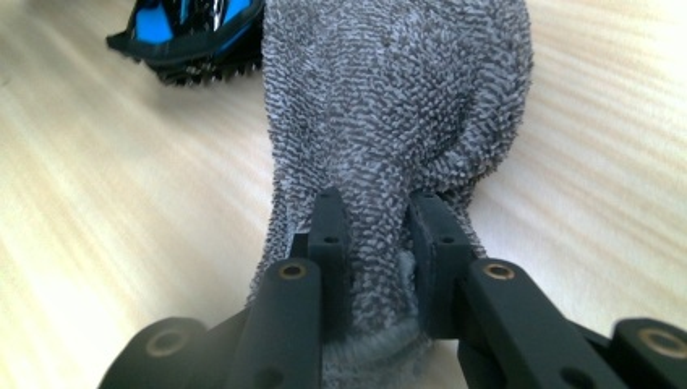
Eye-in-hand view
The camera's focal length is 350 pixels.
What's the distance from my viewpoint to the grey terry cloth at [397, 98] in metres? Approx. 0.091 meters
What's the distance from my viewpoint to the surface at [357, 206] in metres? Approx. 0.086 meters
What's the distance from my viewpoint to the surface at [657, 303] in metres? Approx. 0.105 meters
What's the distance from my viewpoint to the surface at [154, 28] in metres? Approx. 0.148 meters
What's the distance from my viewpoint to the surface at [122, 80] in metres? Approx. 0.180 meters
What's the distance from my viewpoint to the surface at [449, 331] in metres? Approx. 0.075 meters
Report the depth value at the surface at [357, 347]. (Unit: metres) Approx. 0.076 meters
What's the depth of the surface at [396, 221] in this frame in metres? Approx. 0.086 meters
